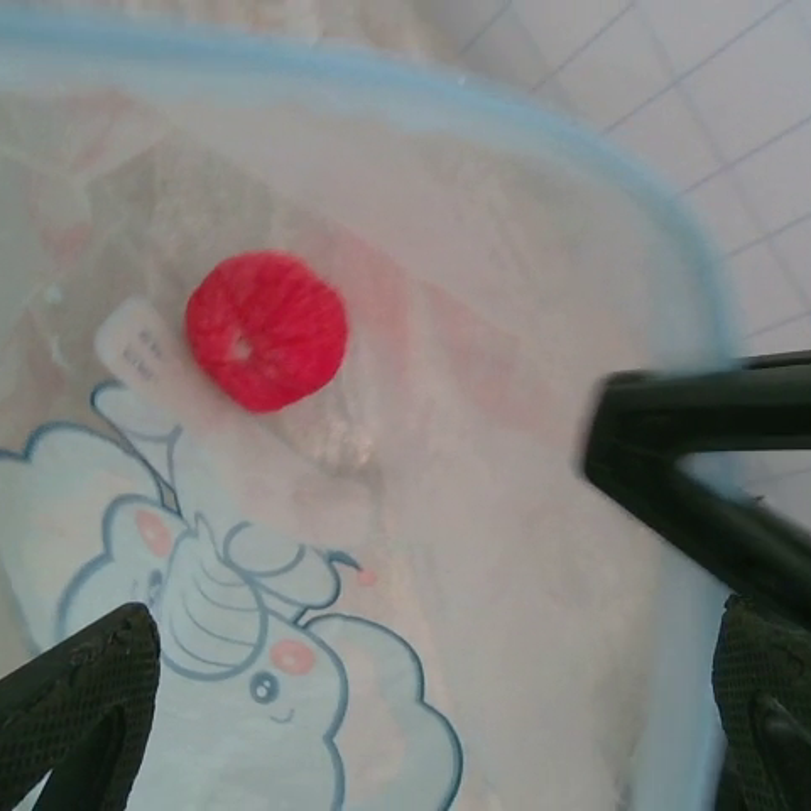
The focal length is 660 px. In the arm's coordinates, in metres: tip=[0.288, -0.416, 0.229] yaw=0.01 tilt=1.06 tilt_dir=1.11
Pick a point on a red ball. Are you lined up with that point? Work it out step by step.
Red ball: pixel (267, 325)
Spot straight below the gripper: (82, 672)
Gap right in the picture ≈ 0.038 m
Gap up in the picture ≈ 0.145 m
Picture right, in the arm's axes = (cos(yaw), sin(yaw)) = (cos(0.01), sin(0.01)) = (1.000, 0.010)
Picture up, in the arm's axes = (-sin(yaw), cos(yaw)) = (-0.010, 1.000)
Move = gap right · picture right + gap up · picture up = 0.038 · (1.000, 0.010) + 0.145 · (-0.010, 1.000) = (0.037, 0.145) m
Target = tip + move = (0.288, -0.416) + (0.037, 0.145) = (0.325, -0.271) m
Length of the move = √(0.037² + 0.145²) = 0.150 m
Lined up (within 0.02 m)? 0.150 ≥ 0.02, so no
